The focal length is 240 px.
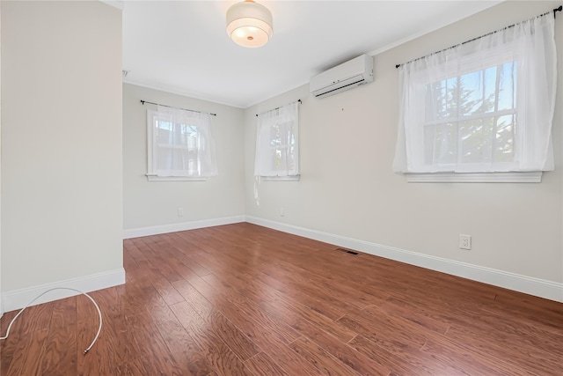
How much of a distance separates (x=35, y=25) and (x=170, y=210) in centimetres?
280

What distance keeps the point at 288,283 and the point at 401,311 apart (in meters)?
0.88

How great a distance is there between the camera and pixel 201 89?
4000mm

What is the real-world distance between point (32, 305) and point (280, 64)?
332 cm

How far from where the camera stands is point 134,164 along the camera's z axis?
3.70 meters

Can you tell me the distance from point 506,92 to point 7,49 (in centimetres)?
365

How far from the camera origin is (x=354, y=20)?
7.40 ft

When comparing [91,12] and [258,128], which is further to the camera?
[258,128]

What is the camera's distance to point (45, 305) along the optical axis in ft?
5.60

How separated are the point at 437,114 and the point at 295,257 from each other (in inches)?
81.1

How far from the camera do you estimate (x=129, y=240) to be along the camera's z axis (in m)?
3.47

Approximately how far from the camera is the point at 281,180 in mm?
4156

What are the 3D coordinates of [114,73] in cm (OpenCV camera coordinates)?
(-140, -96, 201)

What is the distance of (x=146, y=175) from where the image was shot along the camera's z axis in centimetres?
380

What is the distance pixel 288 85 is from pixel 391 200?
240cm

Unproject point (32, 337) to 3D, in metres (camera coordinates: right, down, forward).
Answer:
(-1.40, 0.84, 1.35)

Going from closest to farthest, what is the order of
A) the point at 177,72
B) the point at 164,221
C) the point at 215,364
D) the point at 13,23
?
1. the point at 215,364
2. the point at 13,23
3. the point at 177,72
4. the point at 164,221

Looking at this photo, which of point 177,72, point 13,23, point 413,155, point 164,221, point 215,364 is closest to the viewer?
point 215,364

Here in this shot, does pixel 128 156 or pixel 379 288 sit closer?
pixel 379 288

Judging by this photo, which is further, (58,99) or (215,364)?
(58,99)

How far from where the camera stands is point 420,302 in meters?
1.73

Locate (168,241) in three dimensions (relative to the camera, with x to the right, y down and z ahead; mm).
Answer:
(-1614, 766, 3428)

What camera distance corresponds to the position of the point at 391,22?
228cm
